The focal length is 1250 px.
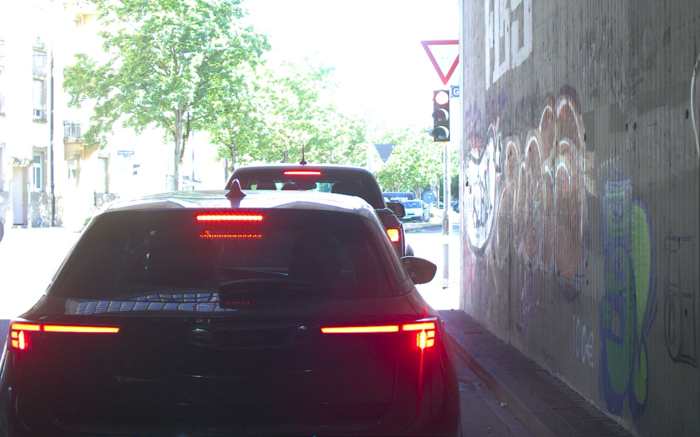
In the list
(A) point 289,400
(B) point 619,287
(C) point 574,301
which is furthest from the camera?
(C) point 574,301

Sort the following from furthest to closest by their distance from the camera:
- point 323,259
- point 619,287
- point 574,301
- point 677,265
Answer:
1. point 574,301
2. point 619,287
3. point 677,265
4. point 323,259

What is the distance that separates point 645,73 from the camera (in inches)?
285

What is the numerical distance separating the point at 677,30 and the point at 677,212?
97 centimetres

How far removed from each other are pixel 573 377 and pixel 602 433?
5.76ft

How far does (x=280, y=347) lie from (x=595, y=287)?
4.80 m

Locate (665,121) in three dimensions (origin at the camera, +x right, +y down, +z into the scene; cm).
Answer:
(174, -50, 683)

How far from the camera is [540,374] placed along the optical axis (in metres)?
10.2

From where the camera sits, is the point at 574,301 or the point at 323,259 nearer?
the point at 323,259

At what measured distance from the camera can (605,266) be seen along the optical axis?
8341 millimetres

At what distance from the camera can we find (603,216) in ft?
27.4

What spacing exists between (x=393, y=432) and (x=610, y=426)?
384 cm

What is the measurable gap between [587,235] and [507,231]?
3.87 m

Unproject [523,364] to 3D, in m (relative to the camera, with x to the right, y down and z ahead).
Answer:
(1.52, 1.29, 10.78)

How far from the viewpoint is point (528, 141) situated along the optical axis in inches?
446

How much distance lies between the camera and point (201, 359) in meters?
4.32

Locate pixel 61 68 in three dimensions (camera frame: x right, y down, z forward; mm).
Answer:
(-13855, -7011, 60433)

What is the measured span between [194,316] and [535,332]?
23.1ft

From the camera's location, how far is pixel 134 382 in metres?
4.32

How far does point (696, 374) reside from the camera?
6297 millimetres

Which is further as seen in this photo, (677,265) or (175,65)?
(175,65)

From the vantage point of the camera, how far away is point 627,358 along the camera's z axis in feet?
25.6

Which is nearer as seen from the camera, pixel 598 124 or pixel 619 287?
pixel 619 287
